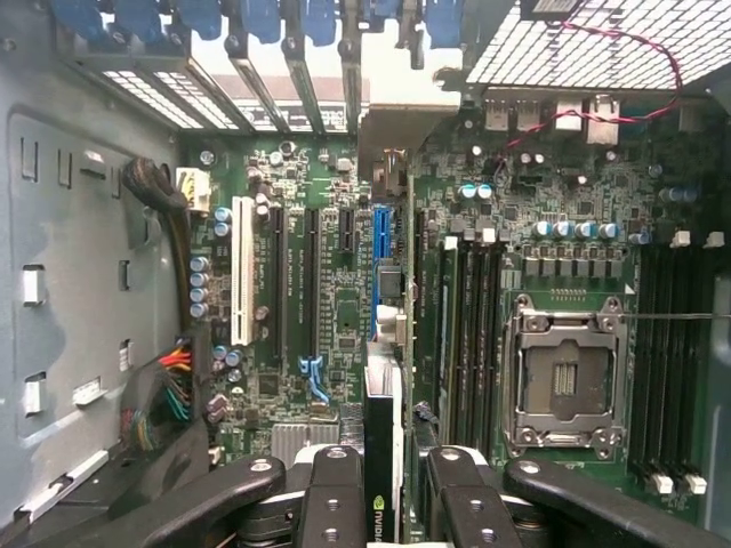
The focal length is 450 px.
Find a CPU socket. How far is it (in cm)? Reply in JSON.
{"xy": [564, 359], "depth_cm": 27.4}
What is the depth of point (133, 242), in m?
0.22
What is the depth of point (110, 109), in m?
0.20
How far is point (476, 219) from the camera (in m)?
0.27
